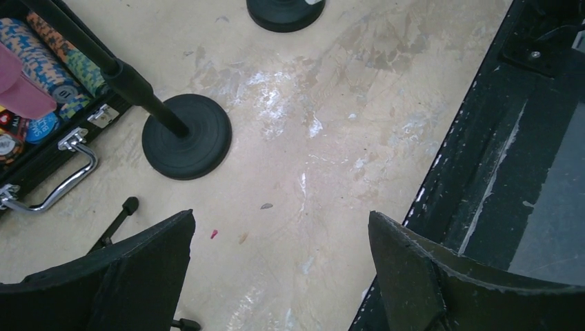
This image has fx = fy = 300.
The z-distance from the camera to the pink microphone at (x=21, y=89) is 166 millimetres.
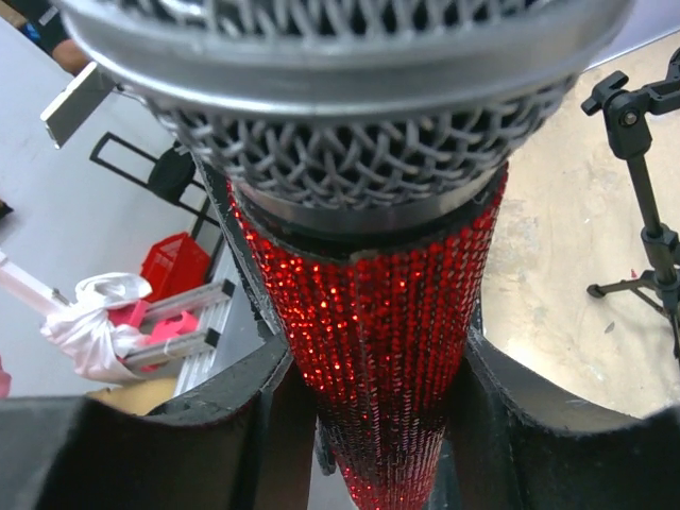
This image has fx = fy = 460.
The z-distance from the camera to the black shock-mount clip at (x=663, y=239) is 303 millimetres.
